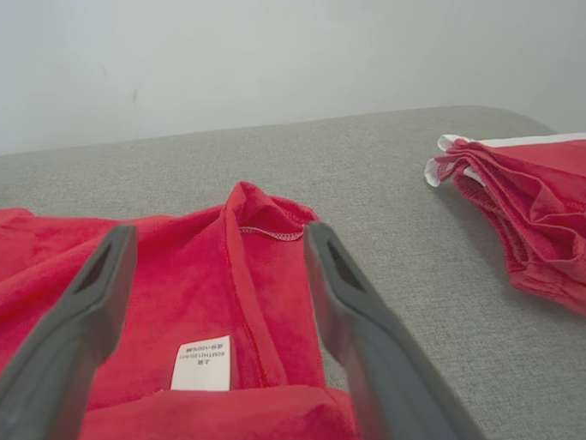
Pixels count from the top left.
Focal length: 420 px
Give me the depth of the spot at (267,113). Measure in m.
0.572 m.

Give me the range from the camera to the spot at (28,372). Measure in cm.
6.3 cm.

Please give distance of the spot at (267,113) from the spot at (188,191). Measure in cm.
28.6 cm.

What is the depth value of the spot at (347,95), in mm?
571 mm.

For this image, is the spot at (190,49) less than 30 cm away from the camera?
No.

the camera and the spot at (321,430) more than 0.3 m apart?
No.

